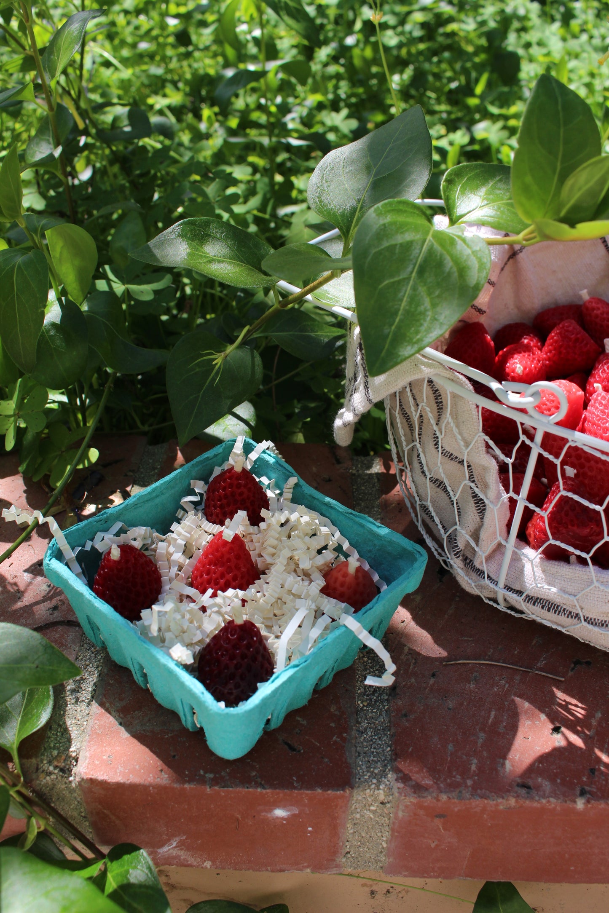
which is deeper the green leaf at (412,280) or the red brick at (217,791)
The red brick
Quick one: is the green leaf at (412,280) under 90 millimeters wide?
Yes
